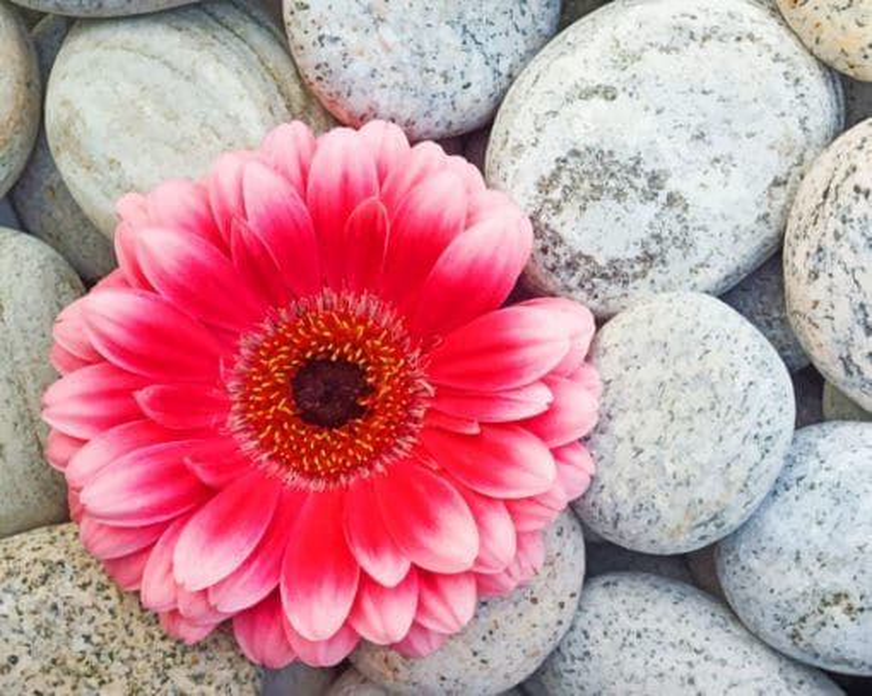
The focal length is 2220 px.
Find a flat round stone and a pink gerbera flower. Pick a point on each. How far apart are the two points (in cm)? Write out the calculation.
Flat round stone: at (683, 423), depth ≈ 40.1 cm
Pink gerbera flower: at (322, 399), depth ≈ 40.6 cm
Difference across the image ≈ 6.5 cm
Depth difference = 40.6 − 40.1 = 0.5 cm
Total distance = √(difference across the image² + depth difference²) = √(6.5² + 0.5²) = 6.5 cm
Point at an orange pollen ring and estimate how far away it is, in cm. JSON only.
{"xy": [329, 390], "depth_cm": 40.7}
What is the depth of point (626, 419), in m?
0.404
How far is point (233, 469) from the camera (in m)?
0.404
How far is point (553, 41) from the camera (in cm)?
42.9
